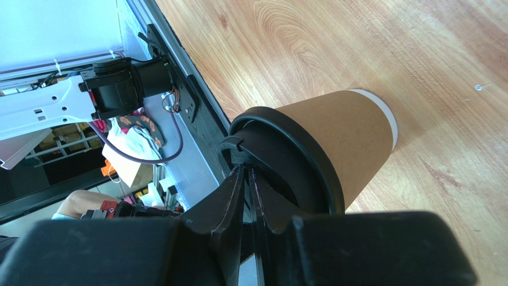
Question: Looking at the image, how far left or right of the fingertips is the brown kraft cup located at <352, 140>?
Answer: right 5.5 cm

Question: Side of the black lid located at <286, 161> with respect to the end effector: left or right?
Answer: right

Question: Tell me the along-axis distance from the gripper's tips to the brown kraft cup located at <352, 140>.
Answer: approximately 0.6 cm

